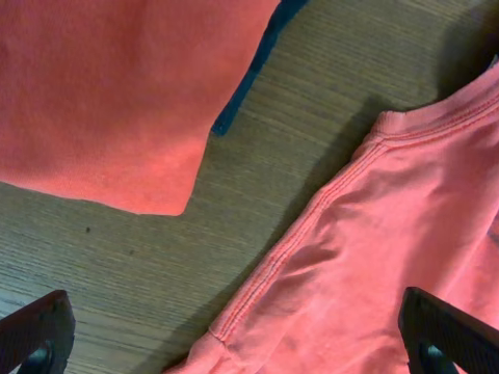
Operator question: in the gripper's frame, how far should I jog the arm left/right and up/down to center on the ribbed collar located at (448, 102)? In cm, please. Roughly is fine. 14 centimeters to the right; 3 centimeters up
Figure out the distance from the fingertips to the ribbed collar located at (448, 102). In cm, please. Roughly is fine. about 20 centimeters
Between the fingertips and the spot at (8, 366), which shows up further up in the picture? the fingertips
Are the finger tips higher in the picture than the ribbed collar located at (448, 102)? no
